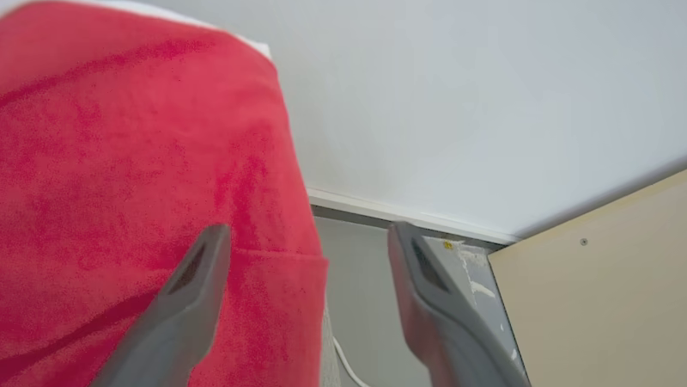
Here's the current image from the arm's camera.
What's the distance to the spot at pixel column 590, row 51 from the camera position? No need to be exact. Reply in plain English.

47 cm, roughly.

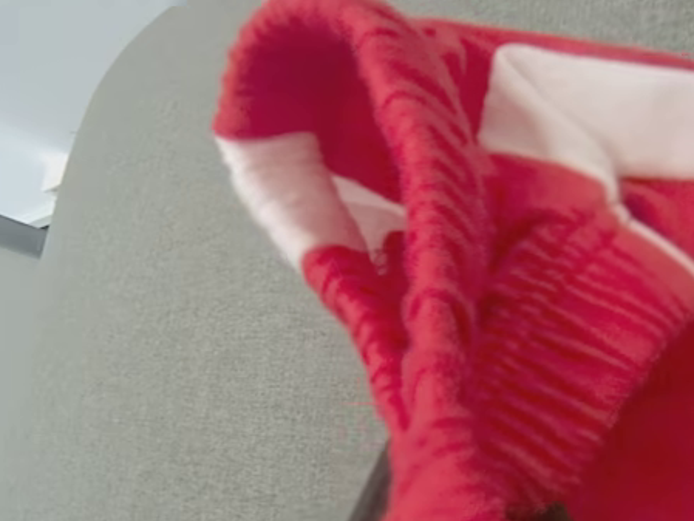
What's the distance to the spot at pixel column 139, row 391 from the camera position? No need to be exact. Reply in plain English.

41 cm, roughly.

